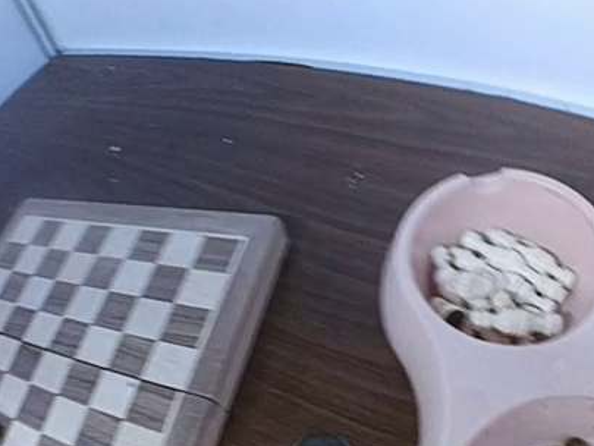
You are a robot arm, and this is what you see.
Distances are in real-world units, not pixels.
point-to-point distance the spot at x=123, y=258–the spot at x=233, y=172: 13.0 cm.
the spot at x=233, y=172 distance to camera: 44.6 cm.
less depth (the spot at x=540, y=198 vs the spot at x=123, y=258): The spot at x=540, y=198.
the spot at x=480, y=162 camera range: 39.0 cm.
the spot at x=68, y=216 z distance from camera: 42.7 cm.
